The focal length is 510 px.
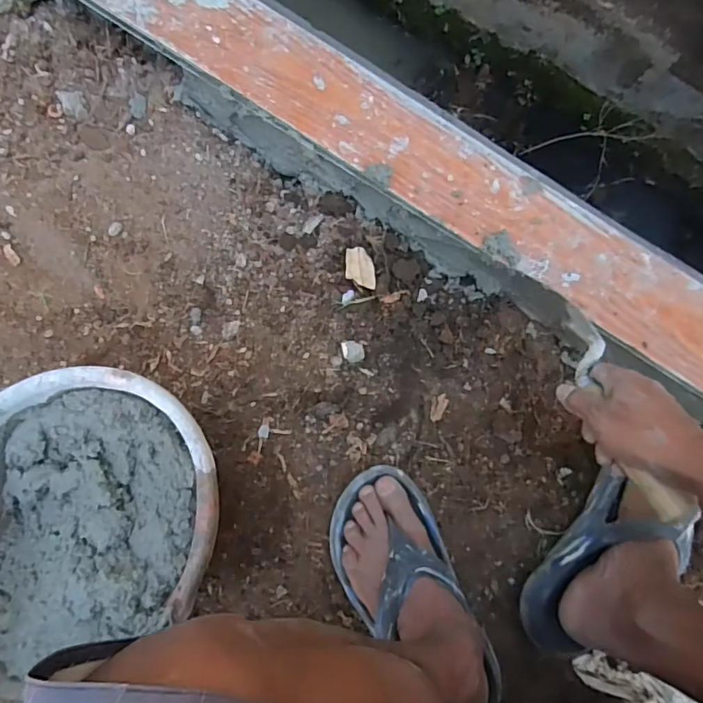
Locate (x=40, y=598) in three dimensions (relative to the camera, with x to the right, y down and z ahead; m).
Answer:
(-0.250, 0.198, 0.412)

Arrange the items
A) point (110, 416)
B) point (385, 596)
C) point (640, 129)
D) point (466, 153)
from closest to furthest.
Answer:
point (110, 416) → point (385, 596) → point (466, 153) → point (640, 129)

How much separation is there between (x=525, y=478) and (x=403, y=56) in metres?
1.06

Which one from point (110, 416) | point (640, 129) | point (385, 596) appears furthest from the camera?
point (640, 129)

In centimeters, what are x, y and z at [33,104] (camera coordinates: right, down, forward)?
(-37.0, -28.8, 59.5)

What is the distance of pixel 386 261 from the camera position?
1.950 ft

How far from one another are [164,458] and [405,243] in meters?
0.36

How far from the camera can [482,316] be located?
23.47 inches

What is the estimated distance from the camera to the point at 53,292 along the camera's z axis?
58.0 cm

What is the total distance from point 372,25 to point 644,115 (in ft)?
2.13

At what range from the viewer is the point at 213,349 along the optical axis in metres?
0.57

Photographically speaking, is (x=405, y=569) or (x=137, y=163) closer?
(x=405, y=569)

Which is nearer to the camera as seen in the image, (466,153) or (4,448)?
(4,448)

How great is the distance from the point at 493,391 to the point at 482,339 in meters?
0.06

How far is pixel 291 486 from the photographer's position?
55.4 cm

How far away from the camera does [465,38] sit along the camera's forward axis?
1.15m

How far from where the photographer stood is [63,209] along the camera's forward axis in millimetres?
585

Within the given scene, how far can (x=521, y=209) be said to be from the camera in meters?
0.54

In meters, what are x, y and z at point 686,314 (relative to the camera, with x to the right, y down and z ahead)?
(0.350, -0.038, 0.535)

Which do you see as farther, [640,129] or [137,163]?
[640,129]

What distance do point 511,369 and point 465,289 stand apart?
108mm

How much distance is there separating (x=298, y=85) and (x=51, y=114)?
0.978ft

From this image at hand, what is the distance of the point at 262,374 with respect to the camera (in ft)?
1.90
